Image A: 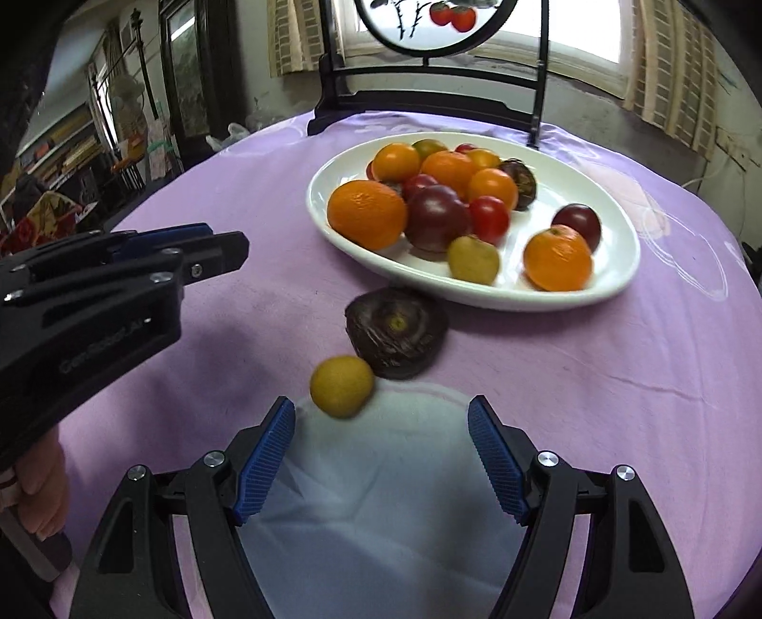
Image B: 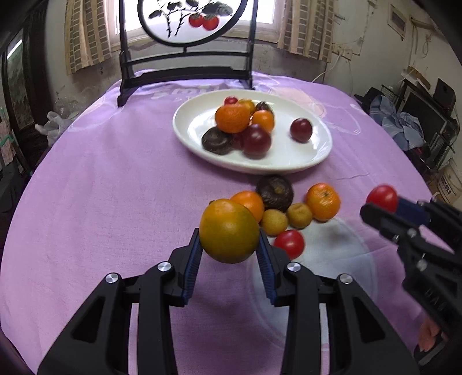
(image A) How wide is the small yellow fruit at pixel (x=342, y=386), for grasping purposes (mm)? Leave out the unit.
28
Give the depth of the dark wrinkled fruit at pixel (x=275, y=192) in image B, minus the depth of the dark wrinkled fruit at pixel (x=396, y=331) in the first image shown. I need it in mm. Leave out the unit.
54
